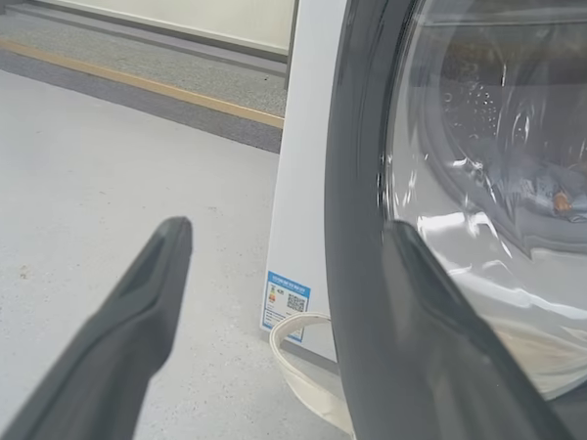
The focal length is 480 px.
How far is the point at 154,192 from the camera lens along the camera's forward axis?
1163 millimetres

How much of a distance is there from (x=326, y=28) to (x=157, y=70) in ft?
4.070

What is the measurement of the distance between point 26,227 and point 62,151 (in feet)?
1.226

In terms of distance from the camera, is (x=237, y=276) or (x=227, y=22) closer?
(x=237, y=276)

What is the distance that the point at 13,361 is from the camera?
726 mm

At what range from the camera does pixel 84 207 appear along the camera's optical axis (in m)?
1.081

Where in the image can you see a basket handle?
(306, 357)

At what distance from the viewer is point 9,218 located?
1.021 metres

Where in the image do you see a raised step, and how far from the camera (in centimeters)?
(118, 73), 156.6 centimeters

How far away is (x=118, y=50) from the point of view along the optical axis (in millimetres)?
1717

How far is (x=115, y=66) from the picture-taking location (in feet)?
5.210

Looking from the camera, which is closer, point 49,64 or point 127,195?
point 127,195

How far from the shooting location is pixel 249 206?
1.130 metres

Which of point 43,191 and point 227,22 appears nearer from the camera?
point 43,191

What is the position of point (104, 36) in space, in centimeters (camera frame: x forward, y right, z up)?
(184.1, -74.1, 71.6)

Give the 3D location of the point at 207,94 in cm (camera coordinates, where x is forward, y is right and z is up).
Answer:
(145.7, -26.2, 38.4)

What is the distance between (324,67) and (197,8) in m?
1.430

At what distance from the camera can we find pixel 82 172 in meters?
1.210

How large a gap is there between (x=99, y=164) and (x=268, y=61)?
75.1 centimetres
